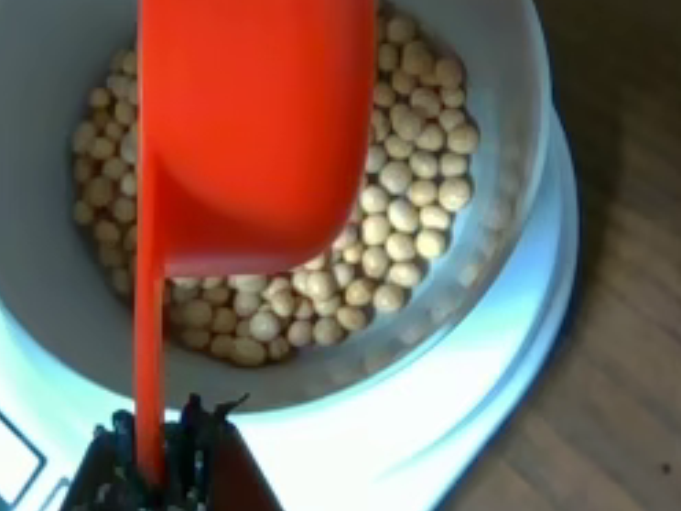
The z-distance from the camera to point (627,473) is 23.3 cm.
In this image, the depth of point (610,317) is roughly 23.9 cm.
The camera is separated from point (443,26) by 19.9 cm.
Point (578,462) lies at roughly 23.5 cm from the camera.
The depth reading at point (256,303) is 20.1 cm.
